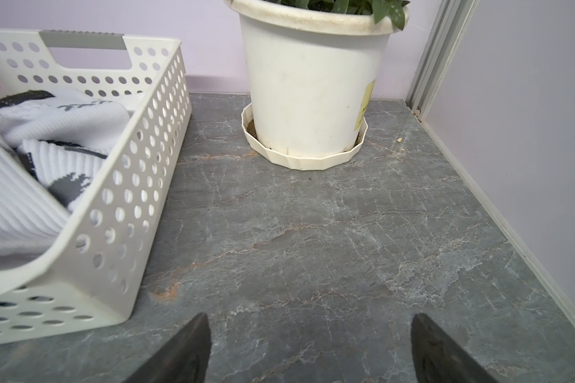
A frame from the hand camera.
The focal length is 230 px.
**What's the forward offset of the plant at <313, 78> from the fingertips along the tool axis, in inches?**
6.2

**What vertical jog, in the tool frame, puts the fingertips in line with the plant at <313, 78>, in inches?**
3.3 up

